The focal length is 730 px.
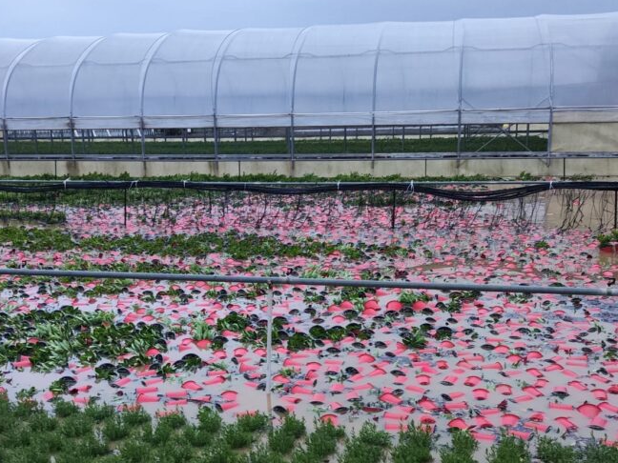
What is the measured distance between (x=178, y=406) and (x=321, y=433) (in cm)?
136

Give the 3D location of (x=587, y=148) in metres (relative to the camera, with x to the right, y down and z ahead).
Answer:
(8.74, -2.60, 23.49)

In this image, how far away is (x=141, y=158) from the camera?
83.6 ft

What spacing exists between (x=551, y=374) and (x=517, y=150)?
18.8m

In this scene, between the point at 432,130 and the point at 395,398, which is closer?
the point at 395,398

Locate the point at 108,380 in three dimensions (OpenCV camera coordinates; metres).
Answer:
(-1.83, 1.36, 6.51)

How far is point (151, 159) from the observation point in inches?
1006

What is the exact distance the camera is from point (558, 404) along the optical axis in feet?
19.7

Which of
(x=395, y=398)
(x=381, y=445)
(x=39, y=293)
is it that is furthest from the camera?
(x=39, y=293)

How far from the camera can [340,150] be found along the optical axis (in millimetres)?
25654

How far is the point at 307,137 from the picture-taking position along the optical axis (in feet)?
86.8

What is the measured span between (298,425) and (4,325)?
4274 millimetres

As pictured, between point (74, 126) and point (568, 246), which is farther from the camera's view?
point (74, 126)

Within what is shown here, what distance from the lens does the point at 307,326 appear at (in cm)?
824

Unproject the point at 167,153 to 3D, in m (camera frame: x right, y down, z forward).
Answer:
(-5.08, -2.77, 26.02)

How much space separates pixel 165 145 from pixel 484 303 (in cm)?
1939

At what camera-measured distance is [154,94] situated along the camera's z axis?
85.6ft

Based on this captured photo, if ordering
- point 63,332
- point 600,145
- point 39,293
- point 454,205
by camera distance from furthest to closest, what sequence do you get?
point 600,145, point 454,205, point 39,293, point 63,332

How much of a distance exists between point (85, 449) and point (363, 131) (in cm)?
2139

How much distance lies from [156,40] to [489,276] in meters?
21.3

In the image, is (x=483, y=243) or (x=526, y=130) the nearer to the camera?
(x=483, y=243)

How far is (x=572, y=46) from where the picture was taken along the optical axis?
24.1 m

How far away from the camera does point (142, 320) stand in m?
8.20
